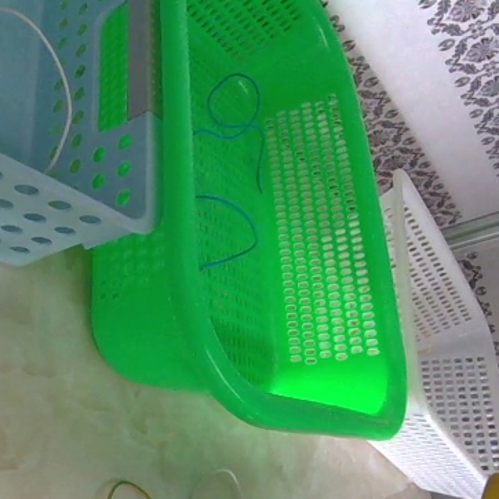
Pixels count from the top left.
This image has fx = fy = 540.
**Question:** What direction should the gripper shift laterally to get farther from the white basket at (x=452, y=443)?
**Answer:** left

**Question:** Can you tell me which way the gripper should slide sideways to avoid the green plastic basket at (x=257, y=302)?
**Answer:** left

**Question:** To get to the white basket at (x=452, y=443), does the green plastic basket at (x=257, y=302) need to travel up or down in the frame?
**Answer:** down

